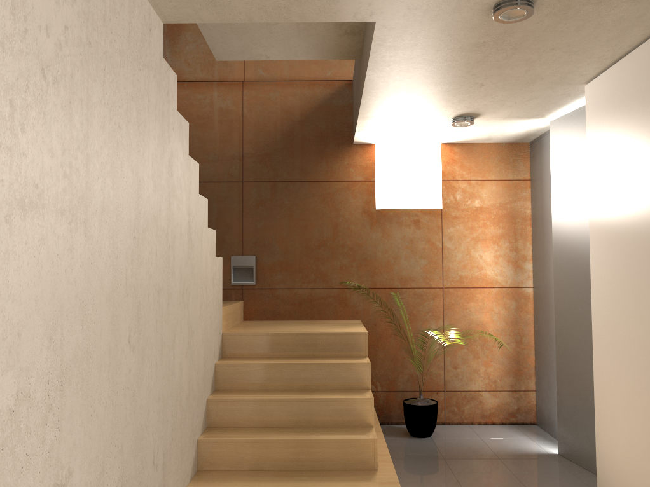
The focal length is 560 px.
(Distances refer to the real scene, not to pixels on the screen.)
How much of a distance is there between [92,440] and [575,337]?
331 centimetres

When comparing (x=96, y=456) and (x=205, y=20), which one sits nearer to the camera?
(x=96, y=456)

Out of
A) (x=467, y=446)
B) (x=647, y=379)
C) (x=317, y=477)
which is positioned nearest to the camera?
(x=647, y=379)

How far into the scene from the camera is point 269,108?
516cm

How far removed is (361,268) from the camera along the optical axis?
5078mm

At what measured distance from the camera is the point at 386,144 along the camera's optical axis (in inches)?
203

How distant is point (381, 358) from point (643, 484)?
7.98ft

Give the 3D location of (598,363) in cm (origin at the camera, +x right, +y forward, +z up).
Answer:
(163, 337, -72)

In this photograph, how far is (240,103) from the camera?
5.17 m

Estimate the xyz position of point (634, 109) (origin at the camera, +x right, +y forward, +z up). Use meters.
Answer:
(1.62, 2.96, 0.70)

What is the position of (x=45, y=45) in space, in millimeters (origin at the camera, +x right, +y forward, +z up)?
(-766, 1546, 543)

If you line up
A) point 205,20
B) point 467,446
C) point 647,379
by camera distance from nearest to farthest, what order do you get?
point 205,20
point 647,379
point 467,446

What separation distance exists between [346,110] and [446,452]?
9.93 ft

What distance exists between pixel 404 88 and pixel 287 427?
2271 millimetres

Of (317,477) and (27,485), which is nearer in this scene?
(27,485)

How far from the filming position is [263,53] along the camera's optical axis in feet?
12.4

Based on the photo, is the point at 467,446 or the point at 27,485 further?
the point at 467,446

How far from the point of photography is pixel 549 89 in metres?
3.64

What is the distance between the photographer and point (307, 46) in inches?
145

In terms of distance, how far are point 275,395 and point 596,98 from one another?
8.84 feet

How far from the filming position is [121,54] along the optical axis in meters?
2.11

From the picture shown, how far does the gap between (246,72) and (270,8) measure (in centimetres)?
287

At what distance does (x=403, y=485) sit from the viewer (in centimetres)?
359
